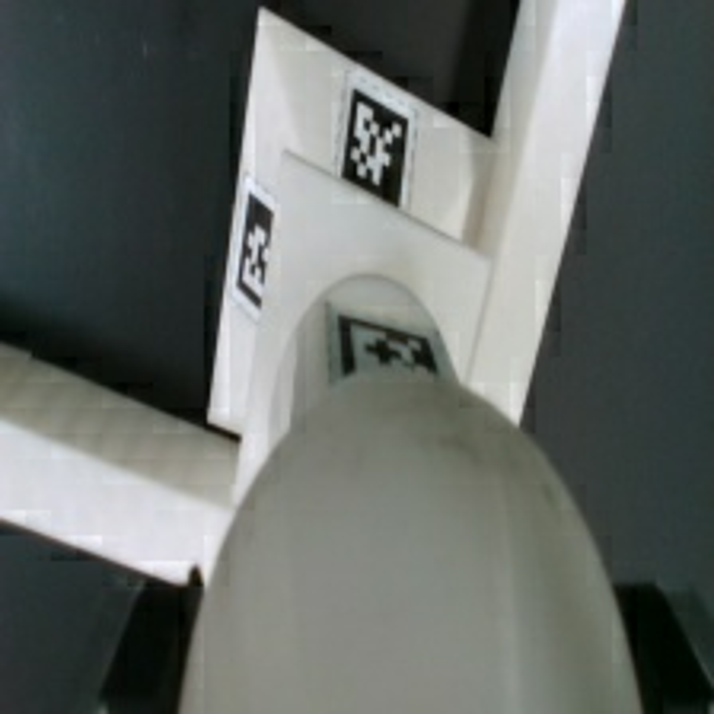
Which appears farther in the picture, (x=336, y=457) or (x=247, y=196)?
(x=247, y=196)

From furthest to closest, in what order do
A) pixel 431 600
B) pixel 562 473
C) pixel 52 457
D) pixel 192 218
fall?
pixel 562 473 → pixel 192 218 → pixel 52 457 → pixel 431 600

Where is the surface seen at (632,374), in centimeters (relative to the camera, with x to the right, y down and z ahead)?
(11.3, 0.5, 21.1)

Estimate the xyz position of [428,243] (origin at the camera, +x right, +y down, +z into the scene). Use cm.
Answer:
(1.7, -1.5, 12.8)

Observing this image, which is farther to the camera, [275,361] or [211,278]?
[211,278]

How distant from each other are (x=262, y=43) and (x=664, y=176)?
0.504ft

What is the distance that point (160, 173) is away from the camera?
0.586ft

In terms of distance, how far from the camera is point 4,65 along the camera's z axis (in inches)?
6.61

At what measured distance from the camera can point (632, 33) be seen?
18.4 centimetres

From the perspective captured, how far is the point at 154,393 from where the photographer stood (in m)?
0.19

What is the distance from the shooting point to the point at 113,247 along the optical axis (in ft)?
0.60

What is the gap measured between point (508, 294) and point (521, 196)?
1.9 centimetres

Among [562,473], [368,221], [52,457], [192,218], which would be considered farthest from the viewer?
[562,473]

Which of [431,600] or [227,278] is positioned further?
[227,278]

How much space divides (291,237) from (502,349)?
8.0cm

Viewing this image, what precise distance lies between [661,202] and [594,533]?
3.31 inches

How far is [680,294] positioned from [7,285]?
0.26m

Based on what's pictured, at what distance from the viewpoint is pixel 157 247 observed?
7.21 inches

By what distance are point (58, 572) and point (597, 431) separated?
225 mm

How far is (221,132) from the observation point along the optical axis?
17.8cm

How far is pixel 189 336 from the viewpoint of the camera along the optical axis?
19.0 cm

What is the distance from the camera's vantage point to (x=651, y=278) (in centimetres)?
20.4

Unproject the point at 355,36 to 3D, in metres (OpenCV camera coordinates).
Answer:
(-0.002, -0.062, 0.175)
